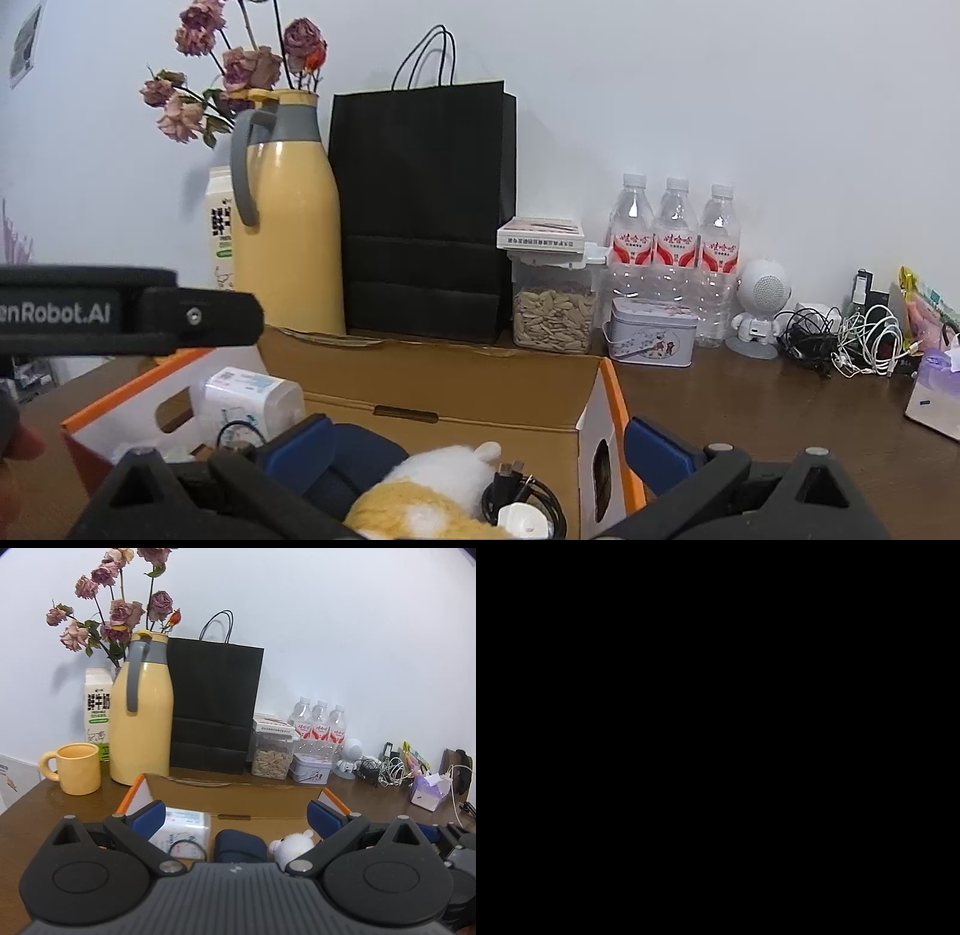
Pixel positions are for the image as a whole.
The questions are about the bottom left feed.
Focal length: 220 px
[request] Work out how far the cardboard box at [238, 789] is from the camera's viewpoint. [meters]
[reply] 0.368 m.
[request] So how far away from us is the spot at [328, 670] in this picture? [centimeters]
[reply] 63.9 cm.
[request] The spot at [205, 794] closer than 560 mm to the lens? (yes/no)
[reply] Yes.
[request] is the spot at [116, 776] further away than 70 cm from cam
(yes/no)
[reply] No.
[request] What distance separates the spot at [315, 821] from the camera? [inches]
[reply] 4.8 in.
